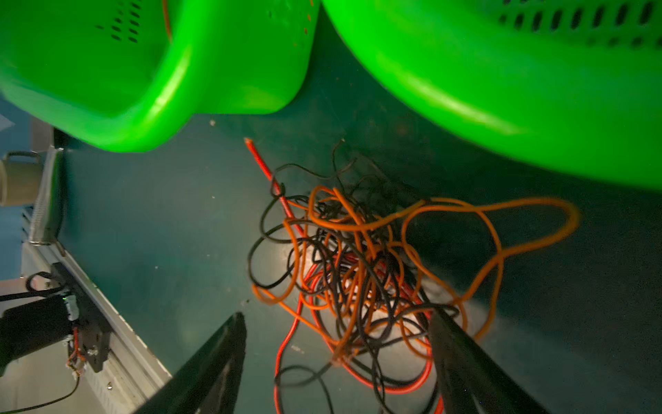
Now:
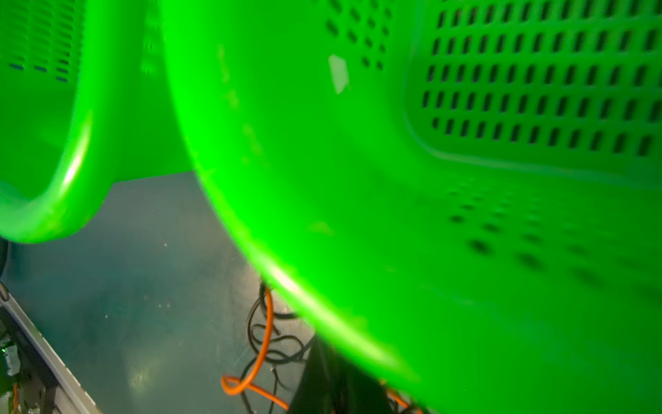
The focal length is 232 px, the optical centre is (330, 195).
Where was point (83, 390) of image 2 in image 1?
[136, 335]
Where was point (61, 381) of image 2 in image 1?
[114, 327]
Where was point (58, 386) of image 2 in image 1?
[112, 331]
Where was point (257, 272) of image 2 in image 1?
hidden
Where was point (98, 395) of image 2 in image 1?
[149, 339]
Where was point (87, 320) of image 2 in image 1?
[138, 272]
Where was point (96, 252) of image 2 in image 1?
[145, 209]
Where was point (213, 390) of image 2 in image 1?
[259, 330]
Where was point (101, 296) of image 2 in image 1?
[150, 250]
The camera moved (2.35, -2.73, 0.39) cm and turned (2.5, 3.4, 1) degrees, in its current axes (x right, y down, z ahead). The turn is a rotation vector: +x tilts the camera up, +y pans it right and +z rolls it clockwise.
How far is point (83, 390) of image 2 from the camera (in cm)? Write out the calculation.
In image 1: (136, 335)
Lens distortion: small, but non-square pixels can throw off triangulation
Depth by eye ≈ 26.4 cm
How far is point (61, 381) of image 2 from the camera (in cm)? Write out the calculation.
In image 1: (114, 327)
Lens distortion: small, but non-square pixels can throw off triangulation
Depth by eye ≈ 28.4 cm
